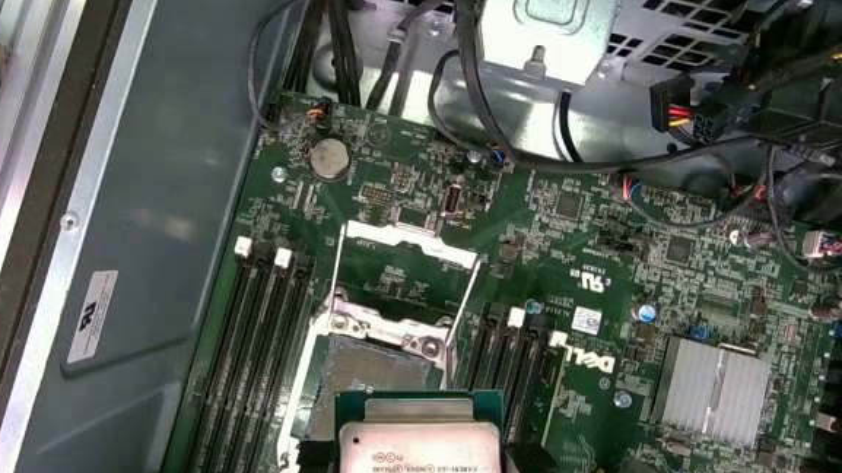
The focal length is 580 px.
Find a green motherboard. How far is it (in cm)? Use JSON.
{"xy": [616, 288], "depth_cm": 28.6}
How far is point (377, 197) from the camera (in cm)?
29.6
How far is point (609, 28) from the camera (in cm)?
21.5
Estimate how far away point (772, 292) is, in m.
0.281
